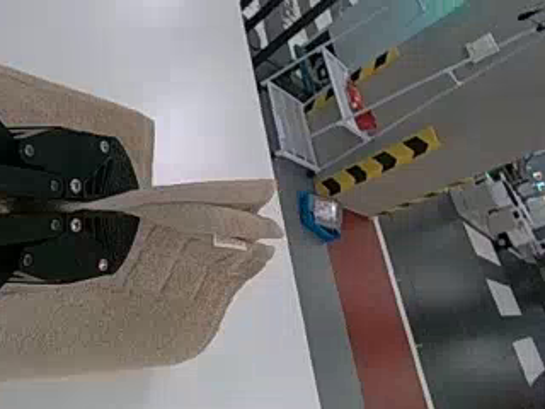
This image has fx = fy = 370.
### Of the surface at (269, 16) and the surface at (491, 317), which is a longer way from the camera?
I think the surface at (491, 317).

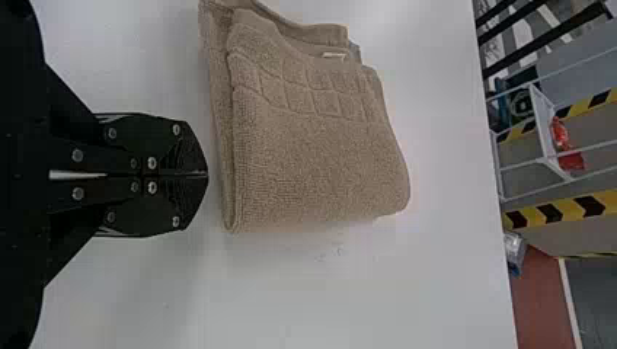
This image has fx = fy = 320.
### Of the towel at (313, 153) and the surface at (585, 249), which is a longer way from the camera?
I think the surface at (585, 249).

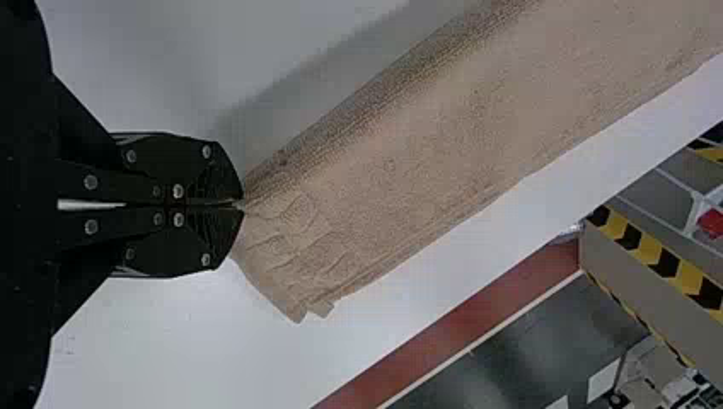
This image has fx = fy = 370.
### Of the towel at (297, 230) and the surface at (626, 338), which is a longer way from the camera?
I think the surface at (626, 338).

